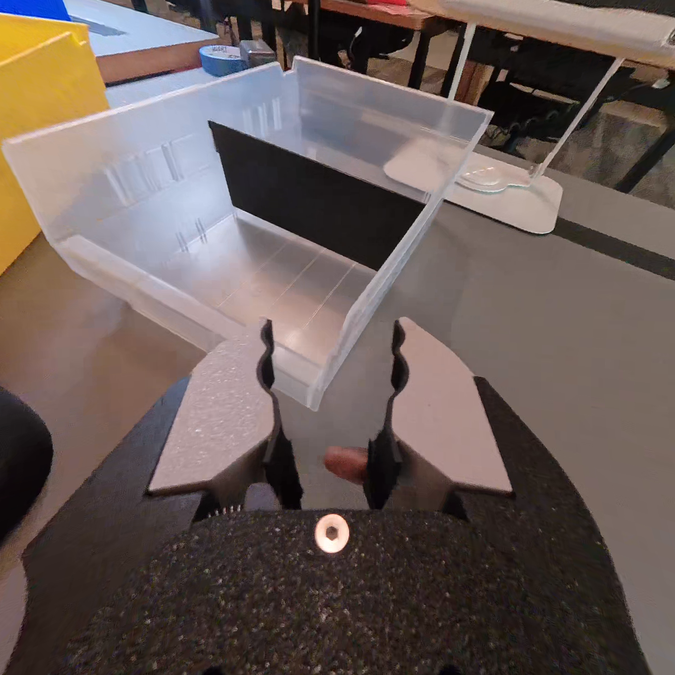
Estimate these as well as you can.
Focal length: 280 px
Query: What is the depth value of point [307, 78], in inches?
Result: approximately 11.6 inches
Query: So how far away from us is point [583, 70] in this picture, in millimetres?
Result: approximately 1138 millimetres
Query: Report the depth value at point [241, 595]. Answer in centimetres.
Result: approximately 4.3 centimetres
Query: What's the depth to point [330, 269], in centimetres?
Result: approximately 26.8 centimetres
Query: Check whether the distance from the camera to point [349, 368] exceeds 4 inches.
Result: yes
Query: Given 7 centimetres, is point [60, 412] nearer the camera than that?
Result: no
